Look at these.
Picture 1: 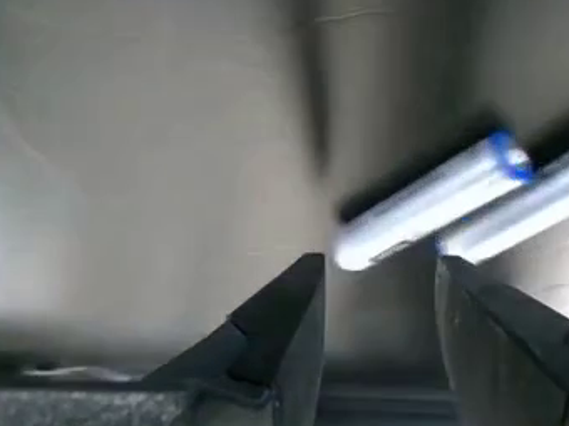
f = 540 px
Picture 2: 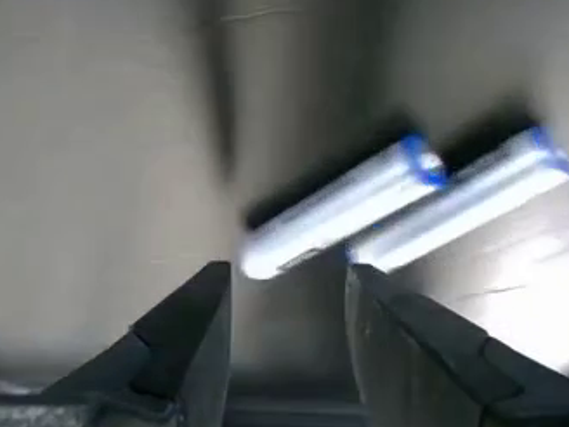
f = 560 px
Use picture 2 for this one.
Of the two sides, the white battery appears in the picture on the right.
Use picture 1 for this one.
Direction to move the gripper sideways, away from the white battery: left.
